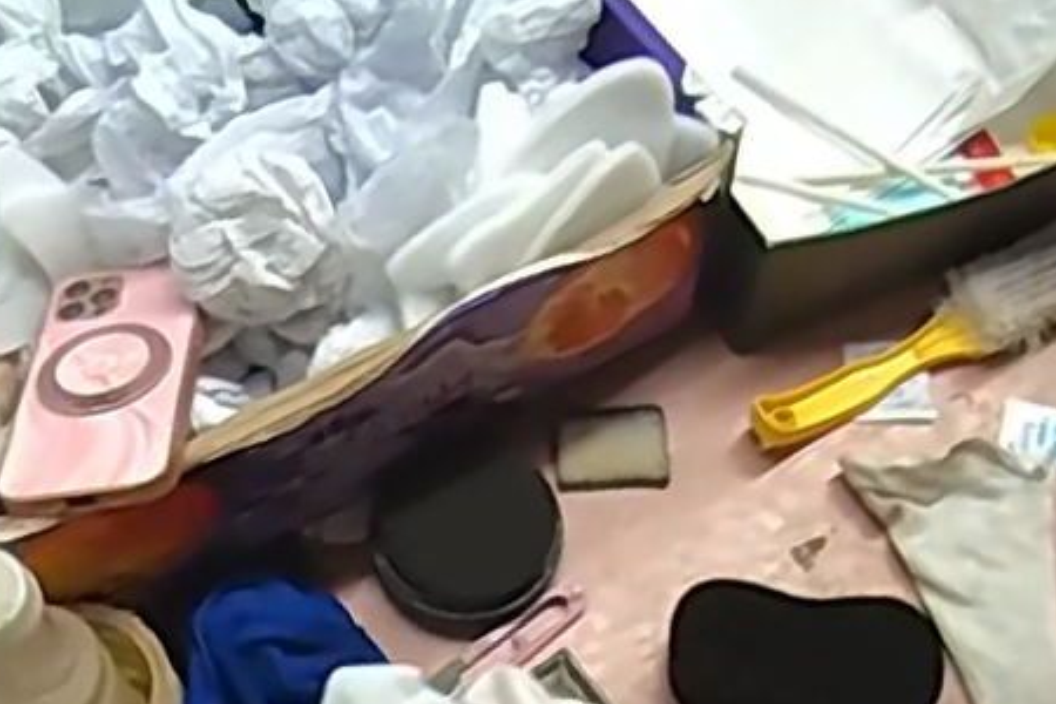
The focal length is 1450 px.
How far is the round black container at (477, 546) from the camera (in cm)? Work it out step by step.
Edge pixels: (471, 435), (471, 640)
Real size ≈ 10.2 cm
Size in pixels = 640 - 435 = 205 px
Depth = focal length · real size / size in pixels = 1450 · 10.2 / 205 = 72.1 cm
